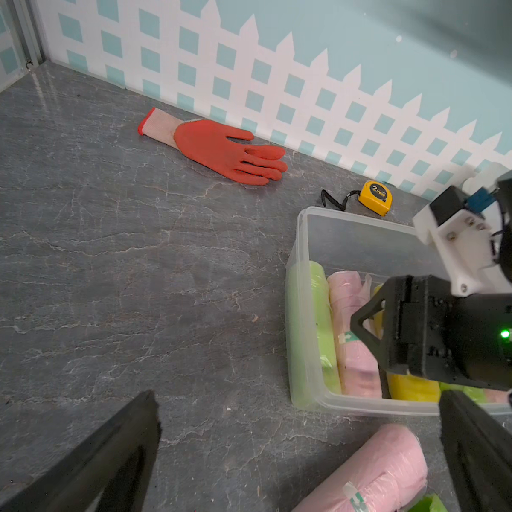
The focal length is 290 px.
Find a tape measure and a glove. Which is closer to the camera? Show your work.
Tape measure: at (375, 194), depth ≈ 51.5 cm
Glove: at (247, 164), depth ≈ 45.9 cm
Depths: 45.9 < 51.5
Closer: glove
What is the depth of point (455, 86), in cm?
49.4
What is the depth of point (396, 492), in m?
0.237
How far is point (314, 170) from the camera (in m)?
0.538
